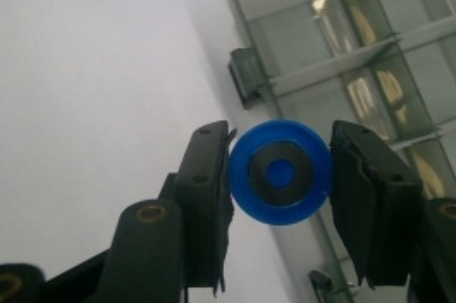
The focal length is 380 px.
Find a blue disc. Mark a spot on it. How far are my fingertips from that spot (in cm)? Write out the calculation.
Where the fingertips would meet: at (276, 149), depth ≈ 11.2 cm
Blue disc: at (279, 131), depth ≈ 9.0 cm
Ahead = object depth − fingertip depth = 9.0 − 11.2 = -2.2 cm
Right of the fingertips ≈ -0.1 cm
Down from the fingertips ≈ -0.5 cm
Total distance = √(ahead² + right² + down²) = √((-2.2)² + (-0.1)² + (-0.5)²) = 2.3 cm
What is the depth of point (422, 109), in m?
0.171
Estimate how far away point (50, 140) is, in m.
0.202
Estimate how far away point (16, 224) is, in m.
0.195
